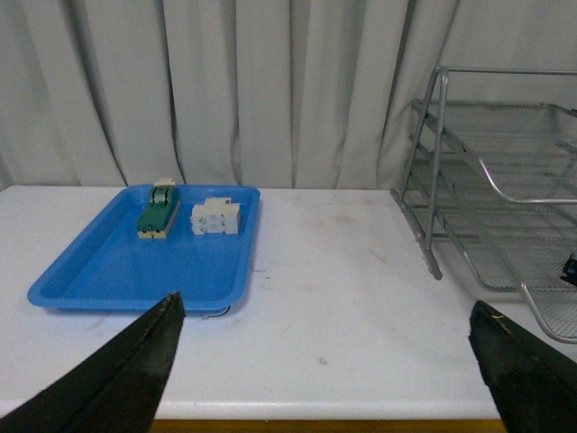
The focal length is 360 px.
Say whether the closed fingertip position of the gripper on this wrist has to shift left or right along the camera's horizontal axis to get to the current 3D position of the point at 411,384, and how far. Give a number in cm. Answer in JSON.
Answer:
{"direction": "right", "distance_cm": 11.7}

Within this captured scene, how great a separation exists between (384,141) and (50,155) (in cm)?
65.6

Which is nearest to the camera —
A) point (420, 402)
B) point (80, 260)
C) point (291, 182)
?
point (420, 402)

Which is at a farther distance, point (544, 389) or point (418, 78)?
point (418, 78)

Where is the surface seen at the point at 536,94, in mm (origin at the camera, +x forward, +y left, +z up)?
(622, -434, 223)

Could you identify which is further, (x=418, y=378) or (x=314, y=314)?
(x=314, y=314)

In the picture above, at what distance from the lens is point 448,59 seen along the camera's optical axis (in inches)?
23.41

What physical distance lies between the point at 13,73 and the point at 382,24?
2.059 feet

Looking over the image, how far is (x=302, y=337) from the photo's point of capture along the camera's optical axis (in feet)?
1.361

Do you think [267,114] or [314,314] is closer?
[314,314]

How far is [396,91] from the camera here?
627 mm

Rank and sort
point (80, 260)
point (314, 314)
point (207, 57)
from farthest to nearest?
point (207, 57) → point (80, 260) → point (314, 314)

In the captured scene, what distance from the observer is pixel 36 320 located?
17.19 inches

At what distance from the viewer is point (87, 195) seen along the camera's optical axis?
0.729 m

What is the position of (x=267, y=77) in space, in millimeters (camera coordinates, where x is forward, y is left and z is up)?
(606, 35, 244)

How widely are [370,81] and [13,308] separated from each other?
2.037 feet

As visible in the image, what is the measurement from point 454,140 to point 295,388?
35.9 centimetres

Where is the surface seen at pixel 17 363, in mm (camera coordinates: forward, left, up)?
(383, 291, -152)

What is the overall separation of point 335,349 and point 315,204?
0.349m

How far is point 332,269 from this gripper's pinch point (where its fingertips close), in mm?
431

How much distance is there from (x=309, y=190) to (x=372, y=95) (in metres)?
0.225

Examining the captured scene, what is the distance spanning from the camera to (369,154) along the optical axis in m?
0.693

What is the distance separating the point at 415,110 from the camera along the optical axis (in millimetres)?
640

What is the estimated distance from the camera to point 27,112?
65.6 centimetres

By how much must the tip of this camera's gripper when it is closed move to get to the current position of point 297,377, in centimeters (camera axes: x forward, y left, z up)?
(26.7, -0.1, -13.9)

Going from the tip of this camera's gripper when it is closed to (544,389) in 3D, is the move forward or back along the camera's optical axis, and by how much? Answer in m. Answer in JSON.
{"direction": "back", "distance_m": 0.028}

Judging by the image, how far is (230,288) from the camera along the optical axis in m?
0.486
